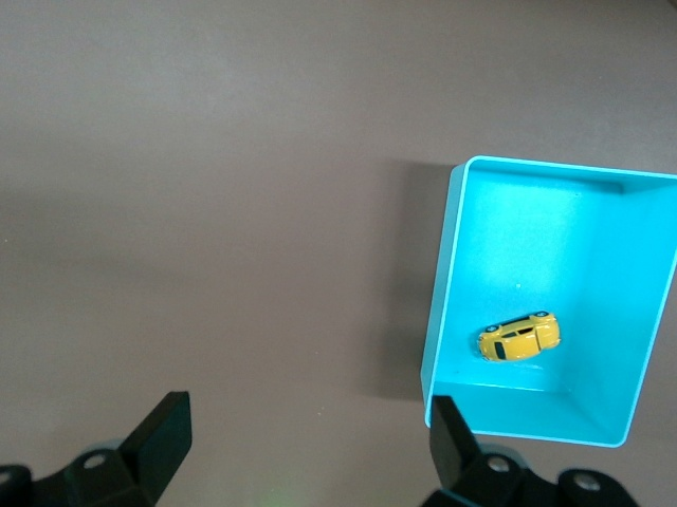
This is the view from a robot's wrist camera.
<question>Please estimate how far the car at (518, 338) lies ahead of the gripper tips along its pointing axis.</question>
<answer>~0.356 m</answer>
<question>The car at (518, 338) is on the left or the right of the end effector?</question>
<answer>right</answer>
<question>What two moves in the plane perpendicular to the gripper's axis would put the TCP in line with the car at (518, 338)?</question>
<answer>right by 0.245 m and down by 0.091 m</answer>
